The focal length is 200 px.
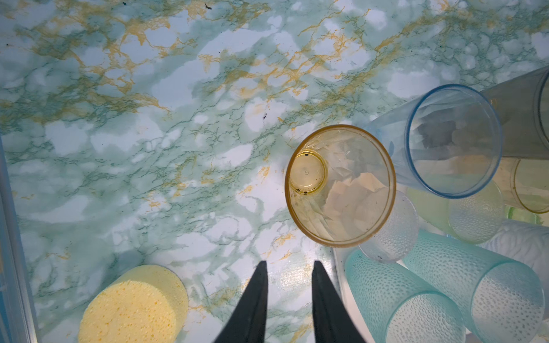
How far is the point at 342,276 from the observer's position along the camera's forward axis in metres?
0.29

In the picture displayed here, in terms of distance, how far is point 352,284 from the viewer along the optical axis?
248mm

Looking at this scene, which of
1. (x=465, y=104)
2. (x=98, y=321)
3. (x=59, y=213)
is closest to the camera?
(x=465, y=104)

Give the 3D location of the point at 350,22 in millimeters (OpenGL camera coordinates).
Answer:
(111, 203, -268)

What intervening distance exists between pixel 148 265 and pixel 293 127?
0.837 feet

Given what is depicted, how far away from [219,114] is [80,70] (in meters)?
0.18

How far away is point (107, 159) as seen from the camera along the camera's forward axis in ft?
0.88

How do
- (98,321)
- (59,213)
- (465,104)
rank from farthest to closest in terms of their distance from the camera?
1. (59,213)
2. (98,321)
3. (465,104)

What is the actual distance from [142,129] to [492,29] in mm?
543

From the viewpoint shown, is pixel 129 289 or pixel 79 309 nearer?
pixel 129 289

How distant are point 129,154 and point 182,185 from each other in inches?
3.00

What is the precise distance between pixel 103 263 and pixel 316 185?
0.29 metres

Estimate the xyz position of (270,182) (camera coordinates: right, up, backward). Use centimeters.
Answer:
(-0.4, -1.3, -27.8)

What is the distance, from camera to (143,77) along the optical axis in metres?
0.26

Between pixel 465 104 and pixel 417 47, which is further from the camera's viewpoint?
pixel 417 47

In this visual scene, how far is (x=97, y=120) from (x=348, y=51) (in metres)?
0.35

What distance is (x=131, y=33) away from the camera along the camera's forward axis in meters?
0.26

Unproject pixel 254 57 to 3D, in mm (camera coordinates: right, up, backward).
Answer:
(-27, 147, -267)

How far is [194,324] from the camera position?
0.936ft

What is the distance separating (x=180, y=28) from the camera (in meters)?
0.26

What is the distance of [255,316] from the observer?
65 mm

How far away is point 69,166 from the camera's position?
0.27 m
